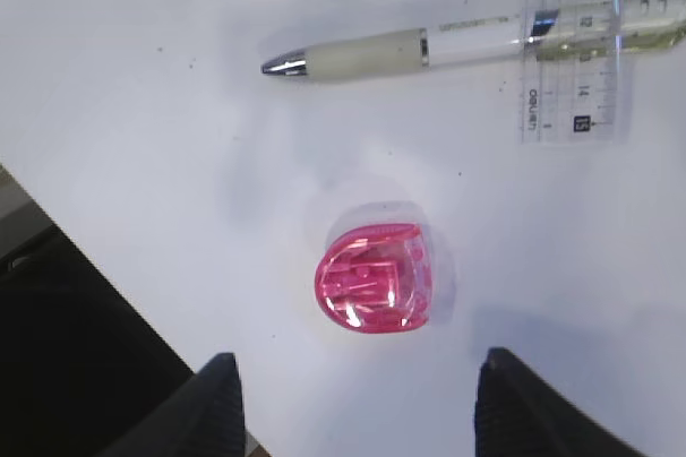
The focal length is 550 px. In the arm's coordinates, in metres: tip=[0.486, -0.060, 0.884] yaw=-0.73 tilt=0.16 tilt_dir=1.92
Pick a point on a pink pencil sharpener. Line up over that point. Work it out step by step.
Pink pencil sharpener: at (372, 278)
Spot straight below the gripper: (381, 252)
Offset right in the image ≈ -0.003 m
Offset up in the image ≈ -0.010 m
Image right, in the arm's axes = (cos(yaw), sin(yaw)) = (cos(-0.73), sin(-0.73)) = (0.745, -0.667)
Image up, in the arm's axes = (-sin(yaw), cos(yaw)) = (0.667, 0.745)
Move = offset right × image right + offset up × image up = -0.003 × (0.745, -0.667) + (-0.010) × (0.667, 0.745) = (-0.009, -0.005) m
Target = tip + move = (0.486, -0.060) + (-0.009, -0.005) = (0.477, -0.065) m
Distance to move = √((-0.009)² + (-0.005)²) = 0.010 m
Already lined up (within 0.02 m)? 0.010 < 0.02, so yes
